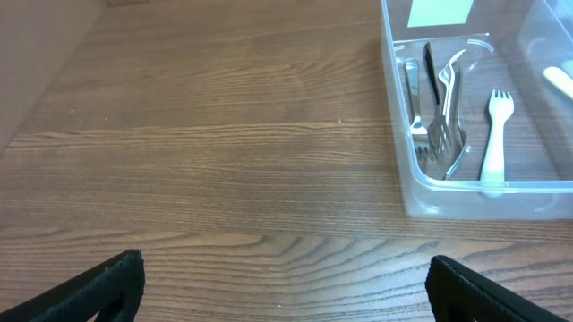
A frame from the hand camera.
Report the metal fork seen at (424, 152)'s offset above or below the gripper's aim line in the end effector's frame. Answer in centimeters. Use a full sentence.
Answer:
The up/down move of the end effector in its own frame that lines it up with the metal fork seen at (424, 152) is 7.0 centimetres down.
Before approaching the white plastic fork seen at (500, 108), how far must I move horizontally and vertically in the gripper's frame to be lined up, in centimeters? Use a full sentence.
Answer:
The sideways and vertical offset from the gripper's axis to the white plastic fork seen at (500, 108) is 26.1 centimetres to the right and 2.4 centimetres down.
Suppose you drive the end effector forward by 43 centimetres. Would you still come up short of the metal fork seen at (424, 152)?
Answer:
no
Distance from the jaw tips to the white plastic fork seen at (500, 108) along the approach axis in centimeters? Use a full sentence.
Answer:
The remaining forward travel before the fingers are even with the white plastic fork seen at (500, 108) is 27.6 centimetres.
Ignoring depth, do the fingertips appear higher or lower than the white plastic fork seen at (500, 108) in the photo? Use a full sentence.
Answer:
In the photo, the fingertips appear lower than the white plastic fork seen at (500, 108).
